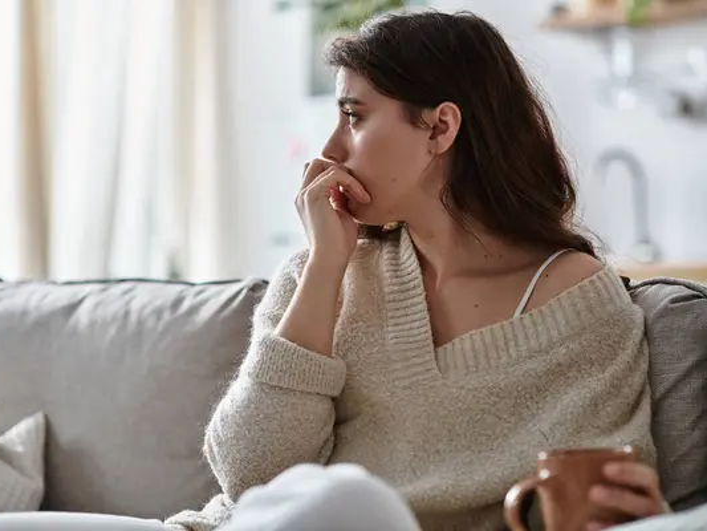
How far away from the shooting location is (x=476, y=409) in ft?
5.83

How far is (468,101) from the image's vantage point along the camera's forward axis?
1.88 m

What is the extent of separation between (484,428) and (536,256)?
29 centimetres

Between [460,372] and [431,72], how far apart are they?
428 mm

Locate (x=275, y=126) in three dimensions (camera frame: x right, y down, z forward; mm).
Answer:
(-297, -526, 4943)

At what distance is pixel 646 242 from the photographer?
4.37m

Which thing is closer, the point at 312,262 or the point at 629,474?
the point at 629,474

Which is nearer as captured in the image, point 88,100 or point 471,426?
point 471,426

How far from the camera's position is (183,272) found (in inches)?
174

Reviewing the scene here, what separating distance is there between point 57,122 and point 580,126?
5.85 feet

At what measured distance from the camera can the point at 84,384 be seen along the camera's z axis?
2.30 m

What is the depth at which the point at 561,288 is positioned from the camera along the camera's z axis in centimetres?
184

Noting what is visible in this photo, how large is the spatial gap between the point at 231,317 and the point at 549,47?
8.61 ft

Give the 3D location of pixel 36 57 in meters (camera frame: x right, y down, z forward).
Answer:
(-0.91, -0.59, 3.72)

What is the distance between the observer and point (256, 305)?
2.21 meters

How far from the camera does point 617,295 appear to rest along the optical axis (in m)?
1.82

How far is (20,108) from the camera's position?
364cm

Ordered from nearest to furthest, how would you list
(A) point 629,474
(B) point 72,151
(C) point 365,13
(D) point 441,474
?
1. (A) point 629,474
2. (D) point 441,474
3. (B) point 72,151
4. (C) point 365,13

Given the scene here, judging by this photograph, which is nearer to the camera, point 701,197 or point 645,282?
point 645,282

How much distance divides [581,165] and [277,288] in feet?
8.90

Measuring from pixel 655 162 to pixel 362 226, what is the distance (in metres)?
2.55

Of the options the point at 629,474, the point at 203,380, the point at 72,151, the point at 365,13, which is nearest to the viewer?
the point at 629,474

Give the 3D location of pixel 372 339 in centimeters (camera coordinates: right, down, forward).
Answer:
(3, 11, 188)
